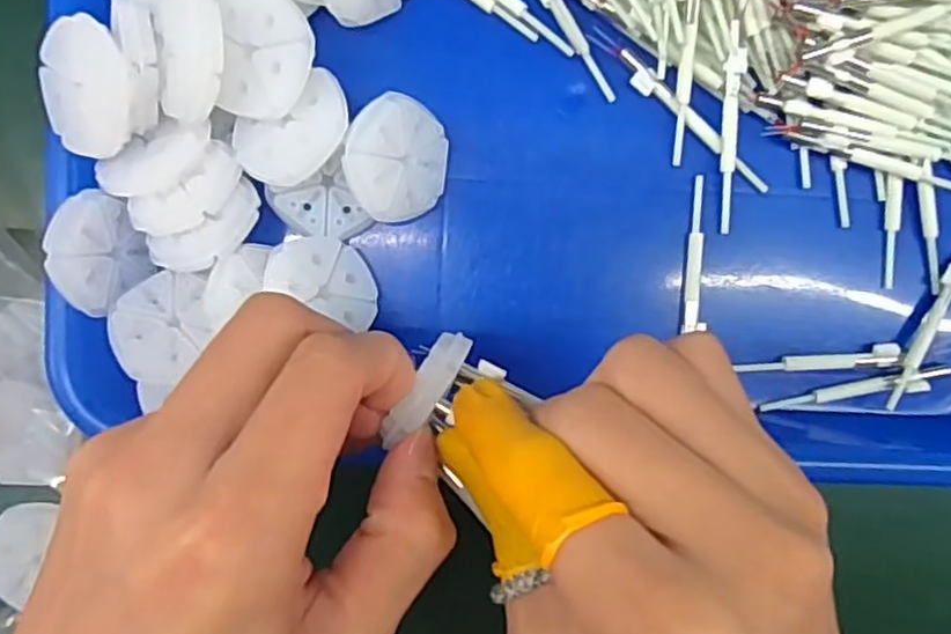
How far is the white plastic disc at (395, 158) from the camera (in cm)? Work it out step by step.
Edges: (395, 92), (395, 224)
Real size ≈ 4.2 cm
Size in the image = 224 - 92 = 132 px
Focal length ≈ 770 px
Distance = focal length × real size / size in the image = 770 × 4.2 / 132 = 24.5 cm
